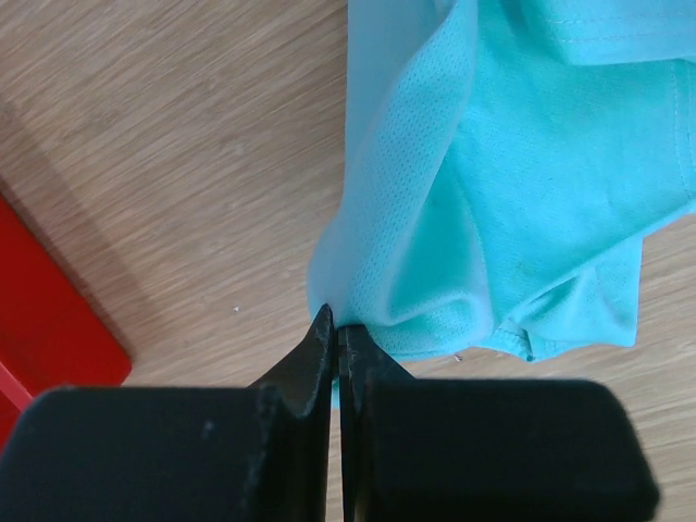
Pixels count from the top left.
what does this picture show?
a dark gripper is pinching a turquoise piece of fabric above a wood-look surface, with part of a red object at the left edge.
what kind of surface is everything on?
a light brown wood-grain surface
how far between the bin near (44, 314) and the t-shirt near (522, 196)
262 mm
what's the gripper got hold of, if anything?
a piece of turquoise fabric
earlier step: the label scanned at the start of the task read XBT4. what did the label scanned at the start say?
the label read XBT4.
